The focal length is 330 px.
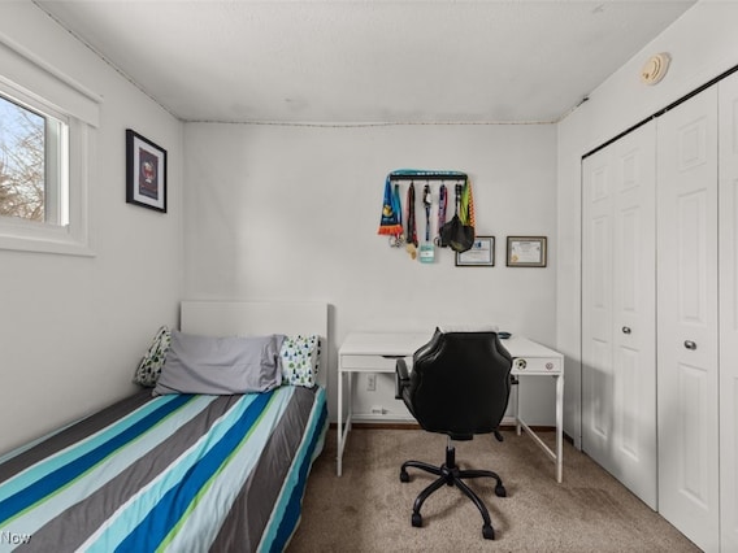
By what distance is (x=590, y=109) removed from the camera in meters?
2.31

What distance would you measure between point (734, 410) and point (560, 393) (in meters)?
0.77

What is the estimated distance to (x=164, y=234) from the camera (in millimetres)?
2558

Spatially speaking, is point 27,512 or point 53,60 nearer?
point 27,512

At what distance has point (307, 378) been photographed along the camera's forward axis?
2.32 metres

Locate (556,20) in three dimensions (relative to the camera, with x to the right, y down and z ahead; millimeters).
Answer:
(927, -1265, 1618)

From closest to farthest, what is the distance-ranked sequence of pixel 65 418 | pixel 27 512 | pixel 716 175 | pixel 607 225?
pixel 27 512 → pixel 716 175 → pixel 65 418 → pixel 607 225

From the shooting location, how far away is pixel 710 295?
1.47 meters

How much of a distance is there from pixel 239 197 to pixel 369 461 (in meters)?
2.26

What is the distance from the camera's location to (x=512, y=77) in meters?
2.10

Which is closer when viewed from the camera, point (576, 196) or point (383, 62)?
point (383, 62)

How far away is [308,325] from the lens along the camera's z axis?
8.81 feet

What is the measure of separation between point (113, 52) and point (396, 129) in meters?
1.89

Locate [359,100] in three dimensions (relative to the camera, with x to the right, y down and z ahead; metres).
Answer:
(-0.07, -1.28, 2.40)

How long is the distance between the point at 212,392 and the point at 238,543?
121 centimetres

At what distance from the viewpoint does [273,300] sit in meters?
2.75

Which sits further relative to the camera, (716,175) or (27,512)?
(716,175)

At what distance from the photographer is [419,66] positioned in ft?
6.55

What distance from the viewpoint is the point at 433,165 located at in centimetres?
274

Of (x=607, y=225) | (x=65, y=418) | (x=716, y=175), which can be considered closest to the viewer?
(x=716, y=175)

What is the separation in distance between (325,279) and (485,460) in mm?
1776

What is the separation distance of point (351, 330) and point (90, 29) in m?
2.39

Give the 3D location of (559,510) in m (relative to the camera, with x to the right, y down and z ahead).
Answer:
(1.04, 1.28, 1.80)
